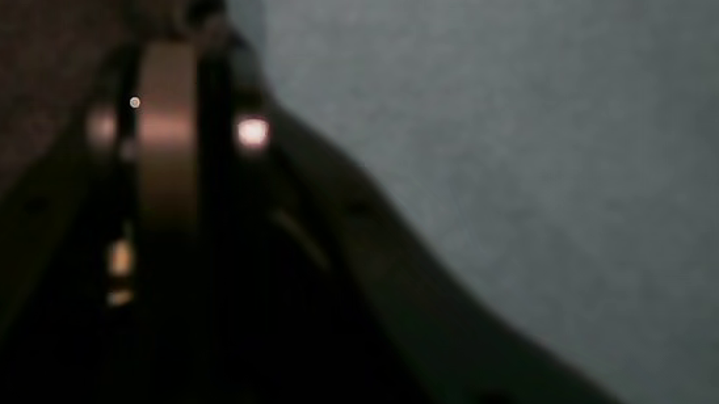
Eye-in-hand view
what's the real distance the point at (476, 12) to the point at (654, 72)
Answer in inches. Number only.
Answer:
1.0
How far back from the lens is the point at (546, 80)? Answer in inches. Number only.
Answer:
4.4
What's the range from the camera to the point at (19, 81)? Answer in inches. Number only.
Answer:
4.5
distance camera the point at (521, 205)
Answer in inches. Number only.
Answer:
4.3
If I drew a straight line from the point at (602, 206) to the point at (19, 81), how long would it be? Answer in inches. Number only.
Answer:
3.7
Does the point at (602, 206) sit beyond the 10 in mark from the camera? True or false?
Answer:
False.
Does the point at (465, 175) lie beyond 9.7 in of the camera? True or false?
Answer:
False.
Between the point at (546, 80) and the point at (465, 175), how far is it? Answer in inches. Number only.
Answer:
0.7
